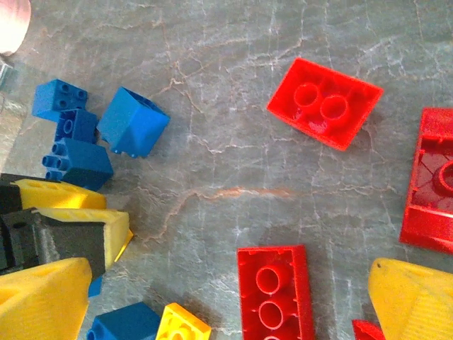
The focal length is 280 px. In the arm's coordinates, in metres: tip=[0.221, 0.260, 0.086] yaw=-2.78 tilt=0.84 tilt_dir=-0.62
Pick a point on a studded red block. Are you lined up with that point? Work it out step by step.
Studded red block: pixel (274, 288)
Spot straight below the gripper: (288, 257)
Offset right in the picture ≈ -0.007 m
Offset up in the picture ≈ -0.016 m
Picture right, in the arm's axes = (cos(yaw), sin(yaw)) = (cos(-2.78), sin(-2.78)) = (-0.935, -0.354)
Picture up, in the arm's axes = (-sin(yaw), cos(yaw)) = (0.354, -0.935)
Move = offset right × picture right + offset up × picture up = -0.007 × (-0.935, -0.354) + (-0.016) × (0.354, -0.935) = (0.001, 0.017) m
Target = tip + move = (0.221, 0.260) + (0.001, 0.017) = (0.222, 0.277) m
Length of the move = √(0.001² + 0.017²) = 0.017 m
Lined up (within 0.02 m)? 0.017 < 0.02, so yes
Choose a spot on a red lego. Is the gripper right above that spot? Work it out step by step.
Red lego: pixel (324, 103)
Spot straight below the gripper: (288, 257)
Offset right in the picture ≈ 0.025 m
Offset up in the picture ≈ 0.075 m
Picture right, in the arm's axes = (cos(yaw), sin(yaw)) = (cos(-2.78), sin(-2.78)) = (-0.935, -0.354)
Picture up, in the arm's axes = (-sin(yaw), cos(yaw)) = (0.354, -0.935)
Move = offset right × picture right + offset up × picture up = 0.025 × (-0.935, -0.354) + 0.075 × (0.354, -0.935) = (0.003, -0.079) m
Target = tip + move = (0.221, 0.260) + (0.003, -0.079) = (0.224, 0.181) m
Length of the move = √(0.003² + (-0.079)²) = 0.079 m
Lined up (within 0.02 m)? 0.079 ≥ 0.02, so no
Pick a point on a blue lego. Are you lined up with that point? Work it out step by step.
Blue lego: pixel (132, 123)
Spot straight below the gripper: (288, 257)
Offset right in the picture ≈ -0.105 m
Offset up in the picture ≈ 0.087 m
Picture right, in the arm's axes = (cos(yaw), sin(yaw)) = (cos(-2.78), sin(-2.78)) = (-0.935, -0.354)
Picture up, in the arm's axes = (-sin(yaw), cos(yaw)) = (0.354, -0.935)
Move = offset right × picture right + offset up × picture up = -0.105 × (-0.935, -0.354) + 0.087 × (0.354, -0.935) = (0.129, -0.044) m
Target = tip + move = (0.221, 0.260) + (0.129, -0.044) = (0.350, 0.216) m
Length of the move = √(0.129² + (-0.044)²) = 0.136 m
Lined up (within 0.02 m)? 0.136 ≥ 0.02, so no
